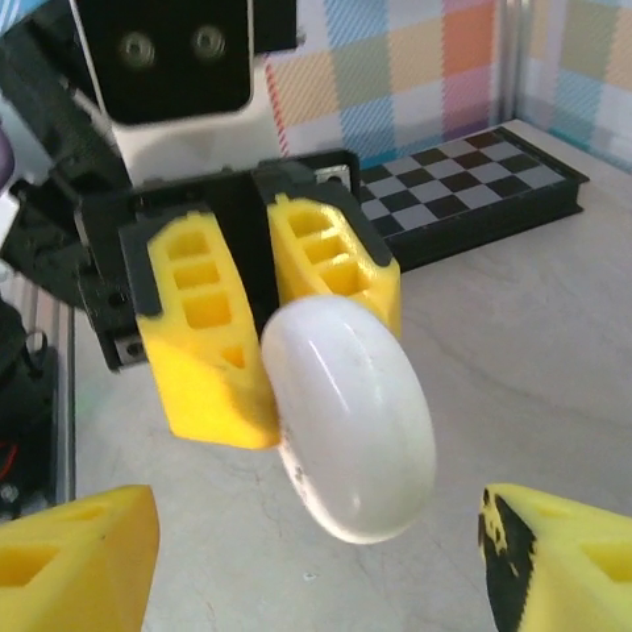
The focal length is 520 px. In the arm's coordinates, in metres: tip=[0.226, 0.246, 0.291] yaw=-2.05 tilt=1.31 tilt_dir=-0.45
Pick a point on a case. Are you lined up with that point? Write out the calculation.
Case: pixel (349, 415)
Going straight down, the gripper lands at: (318, 512)
Gap right in the image: about 0.008 m
Gap up in the image: about 0.005 m
Image right, in the arm's axes = (cos(yaw), sin(yaw)) = (cos(-2.05), sin(-2.05)) = (-0.461, -0.887)
Image up, in the arm's axes = (-sin(yaw), cos(yaw)) = (0.887, -0.461)
Move = gap right * image right + gap up * image up = 0.008 * (-0.461, -0.887) + 0.005 * (0.887, -0.461) = (0.001, -0.009) m
Target = tip + move = (0.226, 0.246) + (0.001, -0.009) = (0.227, 0.237) m
Length of the move = sqrt(0.001^2 + (-0.009)^2) = 0.009 m
Lined up (within 0.02 m)? 0.009 < 0.02, so yes
